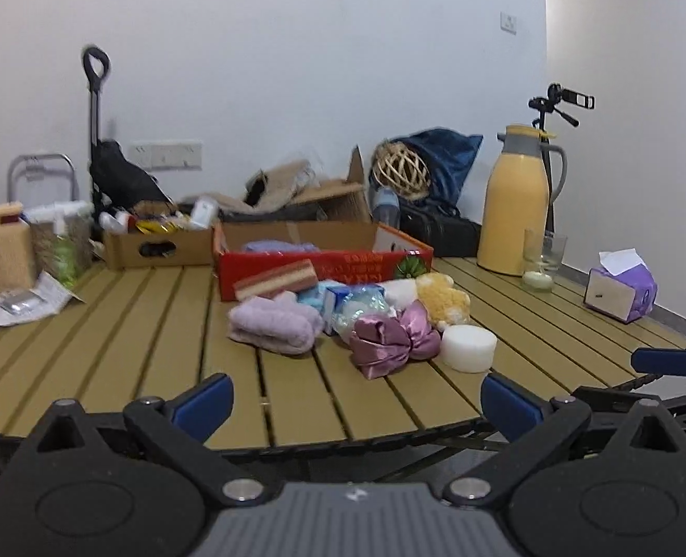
Find the depth of the spot at (x=588, y=133). Report lengths in metres. Reply in plain English.
Looks like 2.06 metres.
Can you see whether the spot at (x=580, y=132) or the spot at (x=201, y=378) is farther from the camera? Reply in plain English.
The spot at (x=580, y=132).
How far does the camera sit from the spot at (x=497, y=10)? Report lengths in metres. Reply in plain English.
Maybe 1.24 metres.
